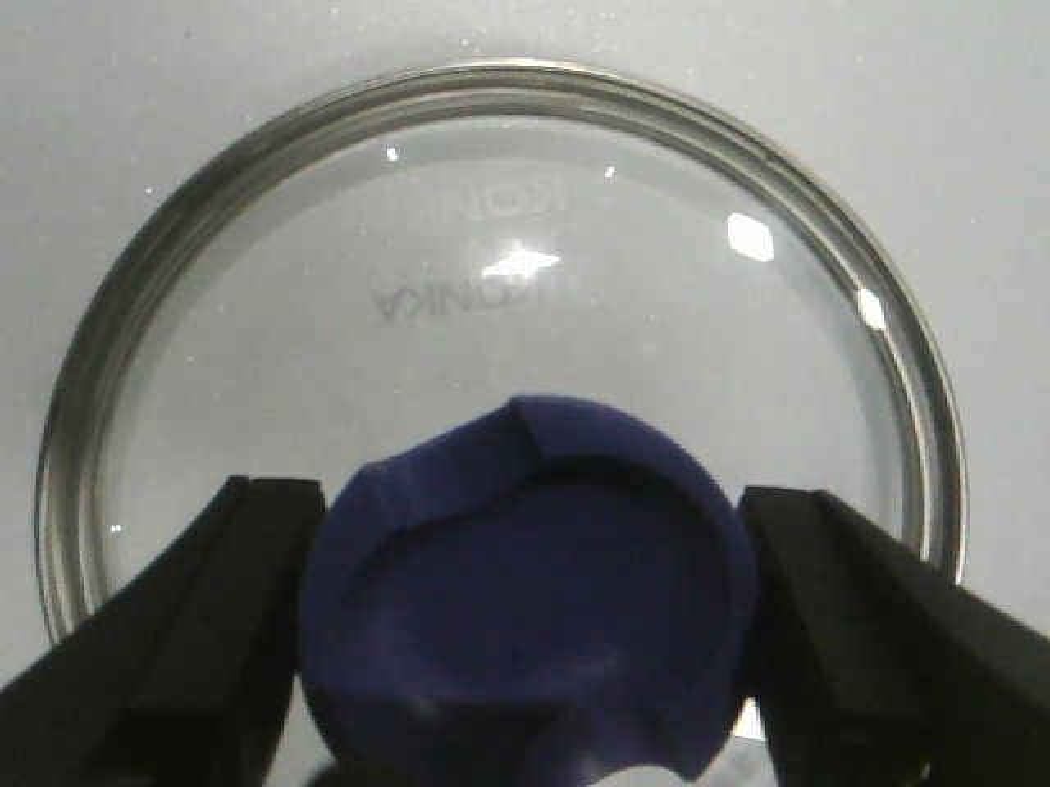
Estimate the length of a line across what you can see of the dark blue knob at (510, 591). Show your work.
True size ~ 5.2 cm
Edges: (302, 591), (757, 591)
Size in pixels = 757 - 302 = 455 px
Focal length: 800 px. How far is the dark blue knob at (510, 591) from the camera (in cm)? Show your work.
Distance from the camera = focal length * true size / size in pixels = 800 * 5.2 / 455 = 9.1 cm
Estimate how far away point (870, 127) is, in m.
0.16
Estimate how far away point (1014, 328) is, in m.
0.17
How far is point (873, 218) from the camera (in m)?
0.16
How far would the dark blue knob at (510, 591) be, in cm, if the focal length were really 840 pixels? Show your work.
Distance from the camera = focal length * true size / size in pixels = 840 * 5.2 / 455 = 9.6 cm
